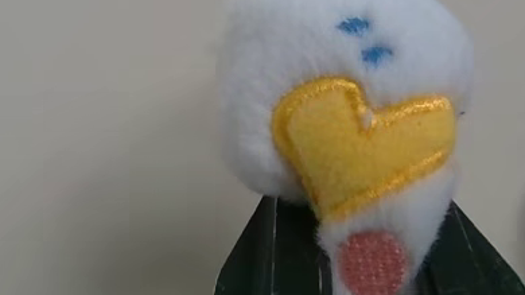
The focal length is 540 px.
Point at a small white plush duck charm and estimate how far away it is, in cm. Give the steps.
Location: (335, 80)
Edges: (232, 167), (449, 203)
Size in pixels = √((449 − 232)² + (203 − 167)²) = 220 px
Real size ≈ 3.0 cm
Distance from the camera = focal length × real size ÷ size in pixels = 540 × 3.0 ÷ 220 = 7.4 cm
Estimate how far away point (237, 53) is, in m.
0.076
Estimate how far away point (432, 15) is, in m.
0.077
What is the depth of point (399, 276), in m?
0.066
